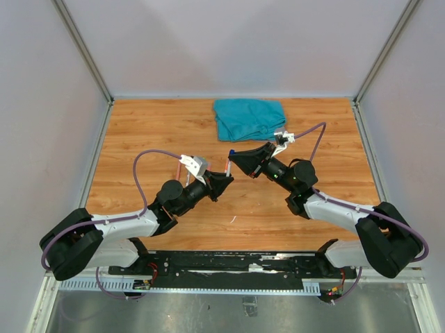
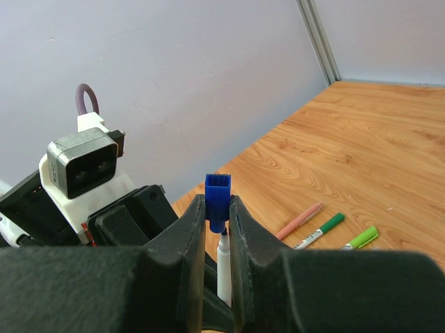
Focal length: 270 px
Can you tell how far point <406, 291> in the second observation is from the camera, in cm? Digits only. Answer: 3.1
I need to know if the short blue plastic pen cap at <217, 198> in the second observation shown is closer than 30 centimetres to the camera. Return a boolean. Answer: True
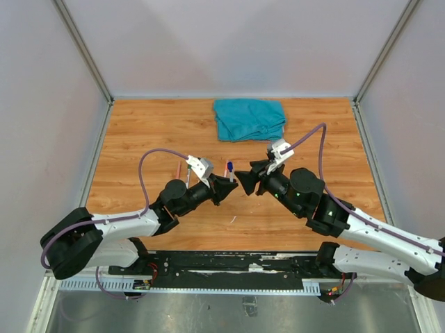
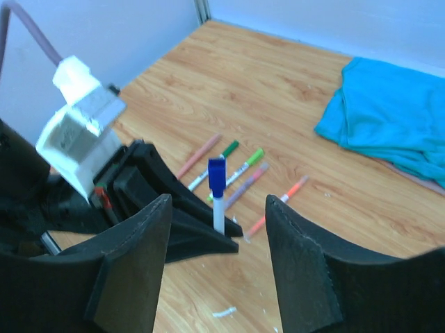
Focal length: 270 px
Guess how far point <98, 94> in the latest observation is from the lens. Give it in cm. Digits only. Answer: 17.6
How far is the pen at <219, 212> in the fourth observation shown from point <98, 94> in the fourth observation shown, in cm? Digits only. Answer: 12.6
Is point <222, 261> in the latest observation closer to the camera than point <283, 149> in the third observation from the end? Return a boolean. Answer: True
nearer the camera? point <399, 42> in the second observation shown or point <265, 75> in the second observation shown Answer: point <399, 42> in the second observation shown
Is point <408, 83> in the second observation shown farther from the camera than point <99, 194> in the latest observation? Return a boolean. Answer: True
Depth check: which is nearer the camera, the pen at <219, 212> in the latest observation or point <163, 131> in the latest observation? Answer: pen at <219, 212> in the latest observation
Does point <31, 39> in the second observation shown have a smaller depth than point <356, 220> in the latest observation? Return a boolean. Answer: False
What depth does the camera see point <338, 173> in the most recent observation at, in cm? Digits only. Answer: 46.2
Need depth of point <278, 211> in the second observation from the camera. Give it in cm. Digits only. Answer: 50.3
